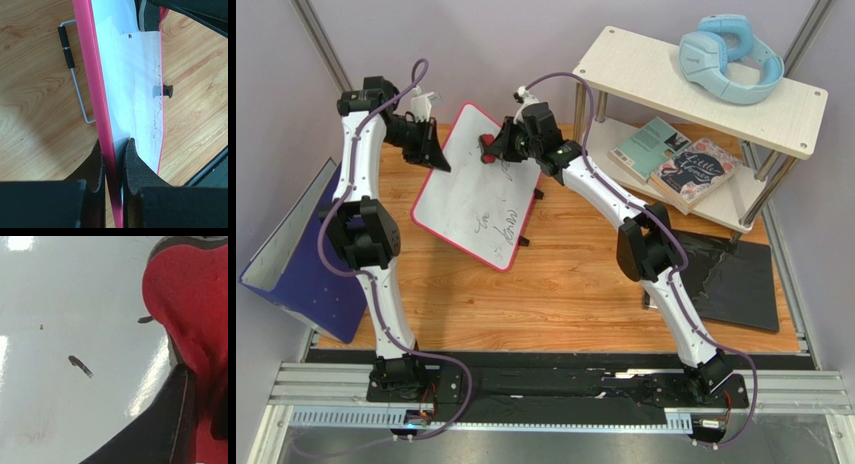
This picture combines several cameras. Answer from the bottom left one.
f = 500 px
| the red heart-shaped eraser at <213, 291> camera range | 12.6 cm |
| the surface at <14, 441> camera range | 19.4 cm |
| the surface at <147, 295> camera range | 13.1 cm |
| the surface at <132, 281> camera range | 16.0 cm |
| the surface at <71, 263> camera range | 16.2 cm |
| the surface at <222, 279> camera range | 12.5 cm |
